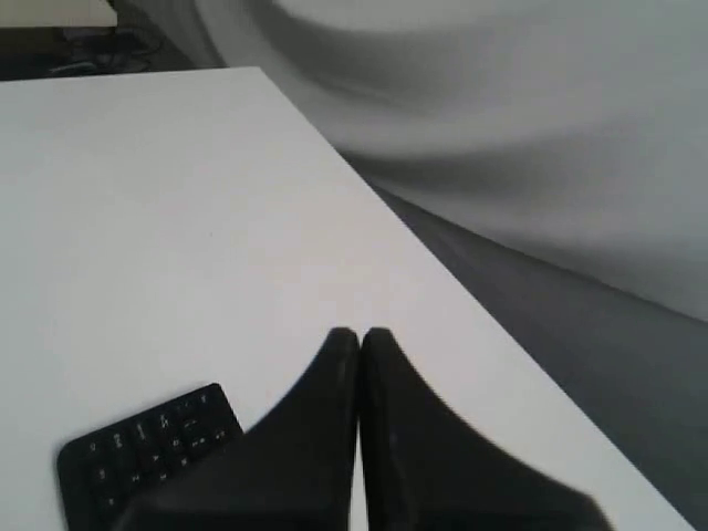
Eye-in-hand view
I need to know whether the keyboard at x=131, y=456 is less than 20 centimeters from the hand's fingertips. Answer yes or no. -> No
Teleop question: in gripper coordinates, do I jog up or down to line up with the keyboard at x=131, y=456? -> Down
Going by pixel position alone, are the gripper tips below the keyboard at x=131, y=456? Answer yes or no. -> No
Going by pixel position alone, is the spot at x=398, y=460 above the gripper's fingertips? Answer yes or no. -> No
